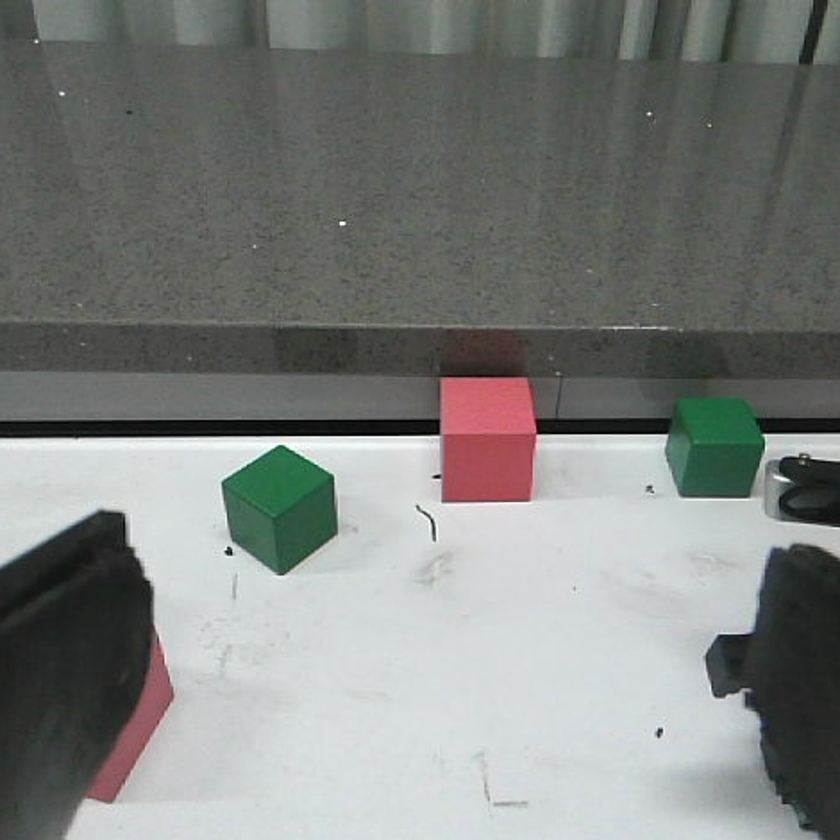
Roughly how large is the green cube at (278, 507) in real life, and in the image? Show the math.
Physical size: about 7.1 cm
Endpoints: (235, 541), (326, 472)
Apparent size = sqrt((326 - 235)^2 + (541 - 472)^2) = 114 px
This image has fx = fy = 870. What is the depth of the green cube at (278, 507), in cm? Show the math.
Depth = focal length * physical size / apparent size = 870 * 7.1 / 114 = 54.2 cm
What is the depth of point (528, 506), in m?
0.58
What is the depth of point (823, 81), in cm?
106.1
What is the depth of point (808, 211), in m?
0.75
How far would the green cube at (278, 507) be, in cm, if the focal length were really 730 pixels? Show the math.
Depth = focal length * physical size / apparent size = 730 * 7.1 / 114 = 45.5 cm
